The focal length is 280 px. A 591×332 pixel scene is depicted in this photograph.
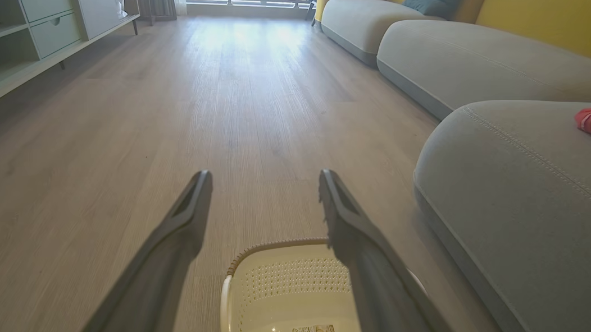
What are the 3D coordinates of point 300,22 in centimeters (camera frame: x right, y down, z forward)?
(6.1, -166.3, 308.7)

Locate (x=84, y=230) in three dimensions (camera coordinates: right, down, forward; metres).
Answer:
(-0.527, 0.163, 0.655)

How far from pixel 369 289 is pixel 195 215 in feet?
0.184

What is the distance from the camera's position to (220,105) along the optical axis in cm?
124.9

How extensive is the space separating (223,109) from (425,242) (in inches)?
36.74

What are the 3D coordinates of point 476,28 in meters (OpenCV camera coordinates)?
(0.889, -0.679, 1.356)

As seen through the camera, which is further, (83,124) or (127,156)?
(83,124)

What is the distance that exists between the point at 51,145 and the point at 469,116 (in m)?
1.270

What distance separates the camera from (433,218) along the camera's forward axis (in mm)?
691

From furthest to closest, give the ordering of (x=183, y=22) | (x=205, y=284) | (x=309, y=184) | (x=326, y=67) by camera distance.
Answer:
(x=183, y=22), (x=326, y=67), (x=309, y=184), (x=205, y=284)

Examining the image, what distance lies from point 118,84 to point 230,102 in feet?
2.117

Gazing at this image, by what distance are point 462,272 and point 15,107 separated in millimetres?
1759

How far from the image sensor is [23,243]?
1.978 feet

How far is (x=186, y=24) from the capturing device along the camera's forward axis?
8.493 ft

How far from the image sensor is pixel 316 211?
0.785 metres

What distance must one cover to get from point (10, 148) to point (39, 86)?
62.4 centimetres

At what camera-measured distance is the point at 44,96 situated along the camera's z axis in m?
1.184

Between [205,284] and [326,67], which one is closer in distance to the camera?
[205,284]

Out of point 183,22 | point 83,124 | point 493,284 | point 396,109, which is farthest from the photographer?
point 183,22

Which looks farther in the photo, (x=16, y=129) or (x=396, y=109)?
(x=396, y=109)

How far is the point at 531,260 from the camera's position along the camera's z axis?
45.2cm

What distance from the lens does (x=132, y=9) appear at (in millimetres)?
2016

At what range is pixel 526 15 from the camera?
1.353 m
